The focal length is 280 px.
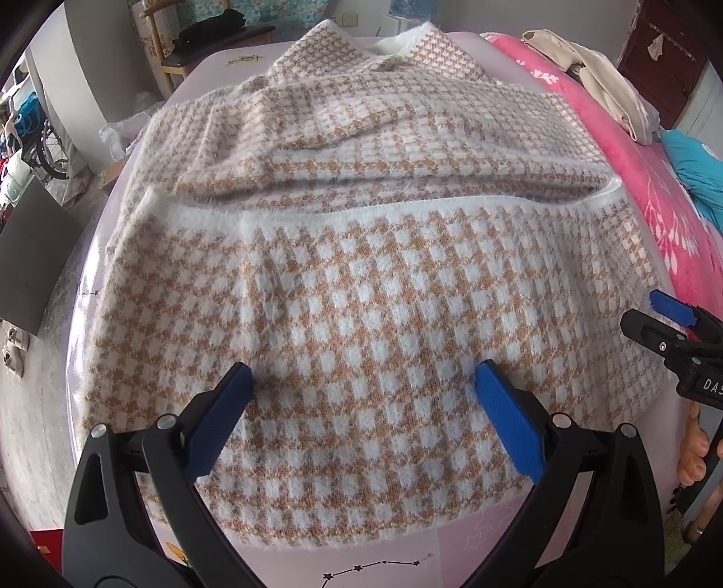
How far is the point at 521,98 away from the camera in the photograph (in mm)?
221

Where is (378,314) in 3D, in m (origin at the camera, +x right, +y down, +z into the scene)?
(0.006, 0.011, 0.115)

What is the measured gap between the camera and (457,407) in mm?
100

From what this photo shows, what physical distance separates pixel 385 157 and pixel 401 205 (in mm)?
34

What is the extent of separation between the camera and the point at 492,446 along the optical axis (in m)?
0.092

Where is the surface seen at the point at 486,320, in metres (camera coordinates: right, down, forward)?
(0.053, 0.014, 0.110)

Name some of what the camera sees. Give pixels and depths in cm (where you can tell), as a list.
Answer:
- white hem [343, 215]: 14.1 cm
- collar [388, 49]: 26.9 cm
- wooden chair [216, 45]
- sweater [361, 294]: 12.0 cm
- pale pink bed [452, 543]

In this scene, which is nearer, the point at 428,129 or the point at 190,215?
the point at 190,215

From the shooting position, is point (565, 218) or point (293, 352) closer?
point (293, 352)

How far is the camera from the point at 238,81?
0.267m

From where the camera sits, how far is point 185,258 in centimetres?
12.9

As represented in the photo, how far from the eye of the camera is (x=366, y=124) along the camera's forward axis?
0.163 metres

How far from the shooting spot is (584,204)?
161 millimetres

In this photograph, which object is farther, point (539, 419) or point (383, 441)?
point (383, 441)

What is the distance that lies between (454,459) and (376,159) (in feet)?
0.511

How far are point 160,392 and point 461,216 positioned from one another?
0.579 feet

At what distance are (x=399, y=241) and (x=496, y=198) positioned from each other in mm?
69

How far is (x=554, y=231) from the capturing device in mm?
140
